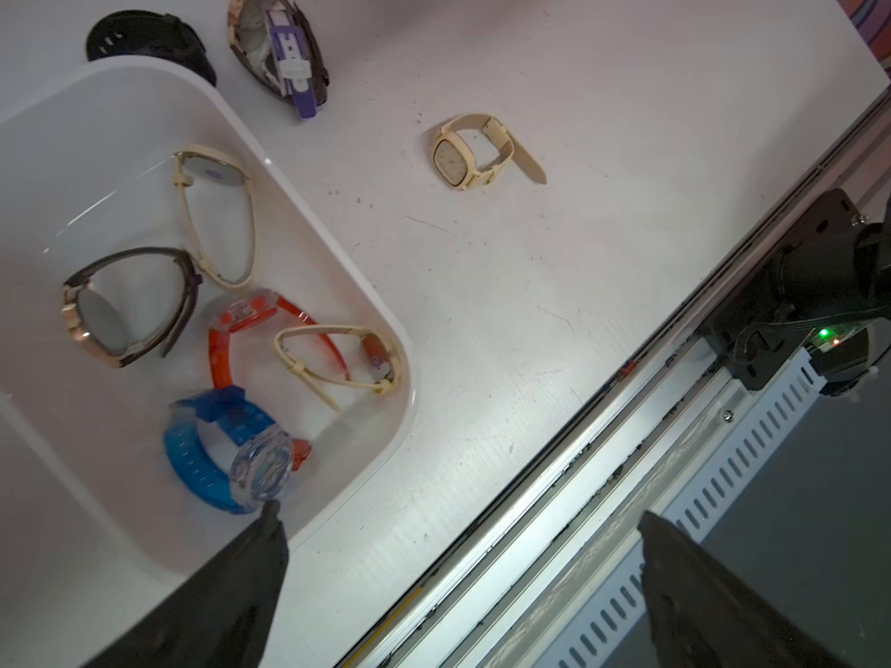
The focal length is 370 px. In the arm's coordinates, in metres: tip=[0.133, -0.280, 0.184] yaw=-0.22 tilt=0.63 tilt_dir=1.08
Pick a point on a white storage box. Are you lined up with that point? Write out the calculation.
White storage box: pixel (53, 167)
Spot straight below the gripper: (411, 439)
Error right in the image: about -0.206 m
Error up in the image: about 0.153 m
Image right, in the arm's axes = (cos(yaw), sin(yaw)) = (cos(-0.22), sin(-0.22)) = (0.976, -0.218)
Image up, in the arm's axes = (-sin(yaw), cos(yaw)) = (0.218, 0.976)
Move = error right * image right + error up * image up = -0.206 * (0.976, -0.218) + 0.153 * (0.218, 0.976) = (-0.168, 0.194) m
Goal = tip + move = (0.133, -0.280) + (-0.168, 0.194) = (-0.035, -0.086) m
Distance to move = sqrt((-0.168)^2 + 0.194^2) = 0.257 m
Lined up (within 0.02 m)? 0.257 >= 0.02, so no
